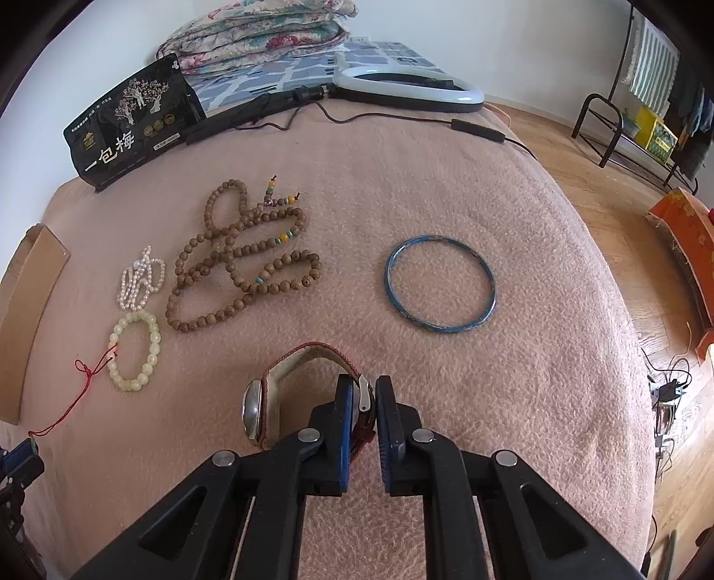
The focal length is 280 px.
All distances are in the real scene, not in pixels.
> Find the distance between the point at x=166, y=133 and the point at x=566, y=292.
517 mm
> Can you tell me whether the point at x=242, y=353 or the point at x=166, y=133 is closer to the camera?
the point at x=242, y=353
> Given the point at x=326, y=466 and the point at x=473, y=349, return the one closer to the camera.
the point at x=326, y=466
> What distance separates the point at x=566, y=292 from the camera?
159 mm
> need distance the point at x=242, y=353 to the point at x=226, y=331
19 mm
